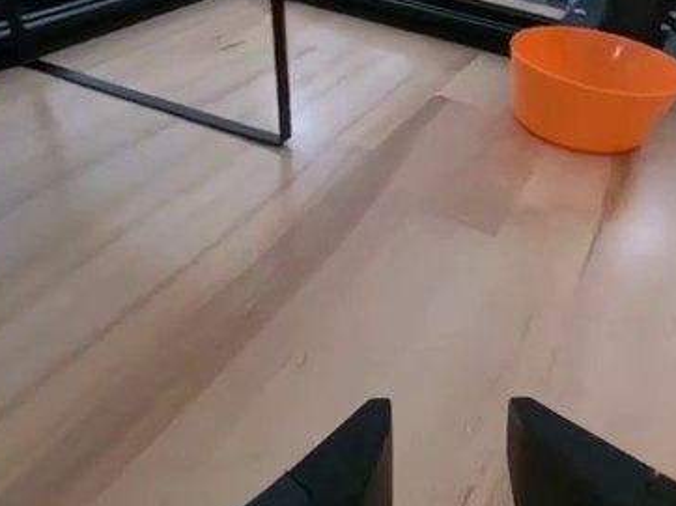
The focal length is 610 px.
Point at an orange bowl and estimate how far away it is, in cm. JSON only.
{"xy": [632, 77], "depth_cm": 43.7}
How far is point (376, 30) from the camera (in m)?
0.531
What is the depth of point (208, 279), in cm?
26.8
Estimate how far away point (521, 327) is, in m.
0.268
